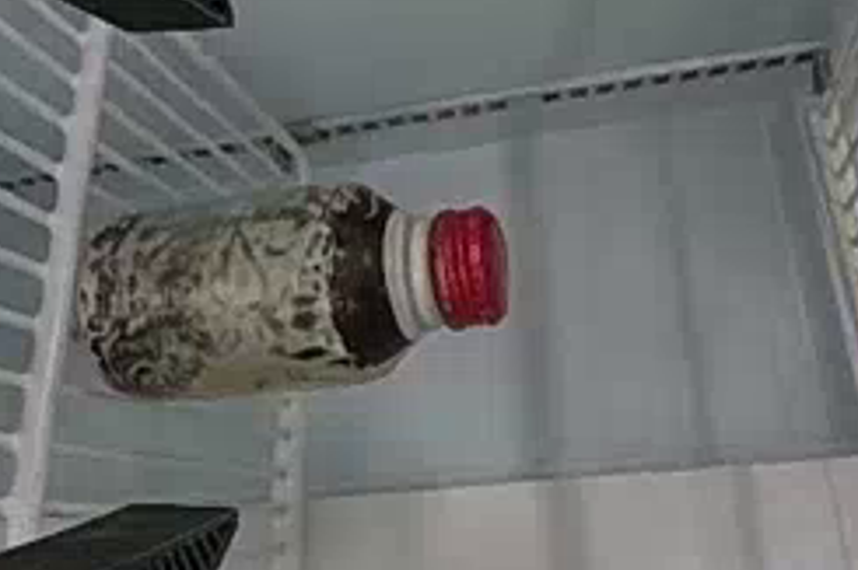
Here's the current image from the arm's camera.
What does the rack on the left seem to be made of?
It seems to be made of white-coated metal wire.
Give me the longest visible dimension of the dark red-capped bottle located at (236, 291). Report lengths in centimetres. No need to be exact.
13 cm
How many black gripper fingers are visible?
Two fingers
Could a parallel gripper set to 2 cm close around the dark red-capped bottle located at (236, 291)? (Y/N)
N
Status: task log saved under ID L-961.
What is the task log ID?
The task log ID is L-961.
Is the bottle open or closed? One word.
Closed
